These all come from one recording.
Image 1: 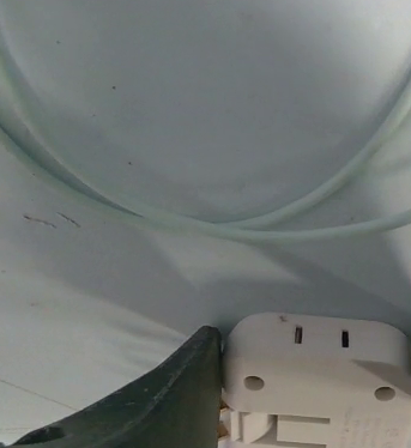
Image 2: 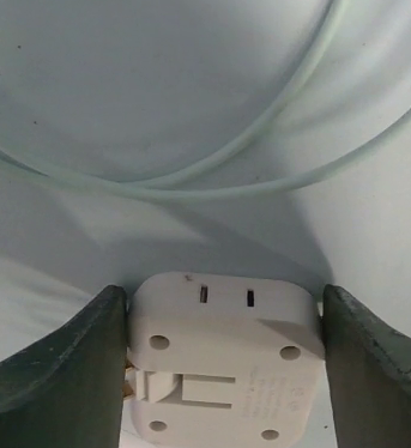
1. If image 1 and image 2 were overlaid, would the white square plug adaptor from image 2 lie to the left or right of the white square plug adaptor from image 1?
Left
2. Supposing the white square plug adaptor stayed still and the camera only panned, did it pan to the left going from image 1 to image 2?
No
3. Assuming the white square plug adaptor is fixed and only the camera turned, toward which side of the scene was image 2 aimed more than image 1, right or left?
Right
